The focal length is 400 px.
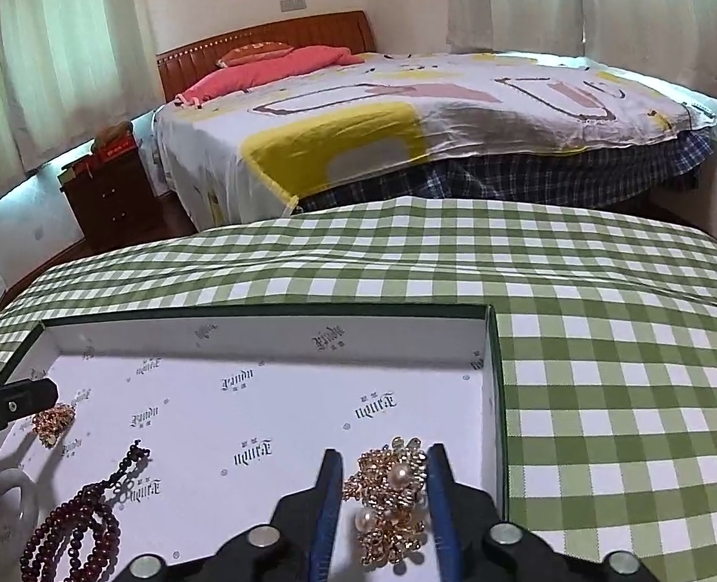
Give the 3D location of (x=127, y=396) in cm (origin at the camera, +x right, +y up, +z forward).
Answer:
(-14.1, -5.7, 20.4)

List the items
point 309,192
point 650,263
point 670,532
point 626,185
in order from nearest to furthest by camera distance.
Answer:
point 670,532, point 650,263, point 309,192, point 626,185

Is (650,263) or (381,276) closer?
(381,276)

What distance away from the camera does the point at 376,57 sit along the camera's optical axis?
2103 mm

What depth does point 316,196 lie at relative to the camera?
1.436 feet

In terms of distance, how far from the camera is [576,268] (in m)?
0.267

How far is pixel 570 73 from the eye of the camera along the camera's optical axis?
0.939 m

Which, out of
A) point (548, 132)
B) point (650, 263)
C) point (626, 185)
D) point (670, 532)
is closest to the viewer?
point (670, 532)

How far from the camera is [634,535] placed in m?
0.100

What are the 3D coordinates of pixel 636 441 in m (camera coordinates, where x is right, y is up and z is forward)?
(0.121, -0.060, 0.132)

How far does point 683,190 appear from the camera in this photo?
1.034 metres

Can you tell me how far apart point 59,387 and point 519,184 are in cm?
63.7

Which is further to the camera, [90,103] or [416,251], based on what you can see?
[90,103]

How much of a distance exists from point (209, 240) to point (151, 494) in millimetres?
276

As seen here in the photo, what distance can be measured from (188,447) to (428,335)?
12.7 centimetres

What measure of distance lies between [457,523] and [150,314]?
0.208 m

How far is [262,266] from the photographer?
277mm

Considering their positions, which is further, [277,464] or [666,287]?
[666,287]

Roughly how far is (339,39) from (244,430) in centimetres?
274.8

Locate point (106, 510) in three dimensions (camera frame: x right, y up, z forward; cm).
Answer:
(-12.3, -9.6, 13.8)

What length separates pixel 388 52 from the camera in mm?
2303

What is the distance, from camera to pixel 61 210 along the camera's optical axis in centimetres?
187.2

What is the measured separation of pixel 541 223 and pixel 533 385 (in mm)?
211
